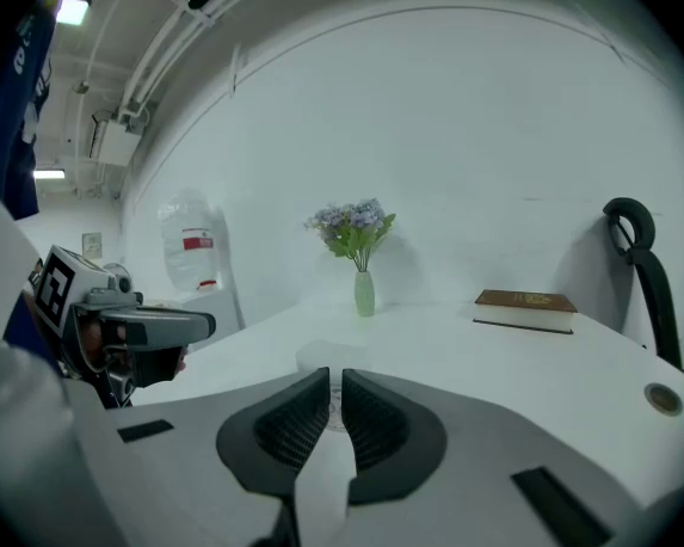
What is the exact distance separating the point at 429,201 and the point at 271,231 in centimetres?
63.3

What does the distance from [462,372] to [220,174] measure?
1322mm

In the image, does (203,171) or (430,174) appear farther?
(203,171)

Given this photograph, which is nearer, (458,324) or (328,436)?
(328,436)

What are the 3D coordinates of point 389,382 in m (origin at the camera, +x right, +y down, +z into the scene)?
(0.024, 0.055, 0.081)

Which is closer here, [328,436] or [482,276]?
[328,436]

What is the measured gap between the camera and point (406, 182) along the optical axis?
21.42 inches

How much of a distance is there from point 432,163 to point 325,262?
0.510 m

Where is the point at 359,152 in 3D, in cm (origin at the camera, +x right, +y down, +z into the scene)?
(6.7, -43.8, 58.3)

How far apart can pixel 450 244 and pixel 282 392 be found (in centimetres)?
59.8

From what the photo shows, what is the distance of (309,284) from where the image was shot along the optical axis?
0.712m

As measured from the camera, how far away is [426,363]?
26.5 centimetres

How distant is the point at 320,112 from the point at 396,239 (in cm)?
62.6

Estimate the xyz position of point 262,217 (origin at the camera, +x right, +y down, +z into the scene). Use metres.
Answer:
(-0.366, -0.258, 0.768)

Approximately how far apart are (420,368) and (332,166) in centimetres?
68.5

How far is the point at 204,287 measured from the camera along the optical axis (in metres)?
0.786

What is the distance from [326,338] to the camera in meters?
0.403

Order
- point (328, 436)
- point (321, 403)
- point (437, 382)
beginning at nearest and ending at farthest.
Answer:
point (321, 403)
point (328, 436)
point (437, 382)

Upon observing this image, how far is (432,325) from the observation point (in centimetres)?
40.1

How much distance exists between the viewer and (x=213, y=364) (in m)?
0.291

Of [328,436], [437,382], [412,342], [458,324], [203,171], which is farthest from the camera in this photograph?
[203,171]

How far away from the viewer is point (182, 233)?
2.230 ft

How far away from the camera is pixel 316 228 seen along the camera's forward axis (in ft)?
1.359
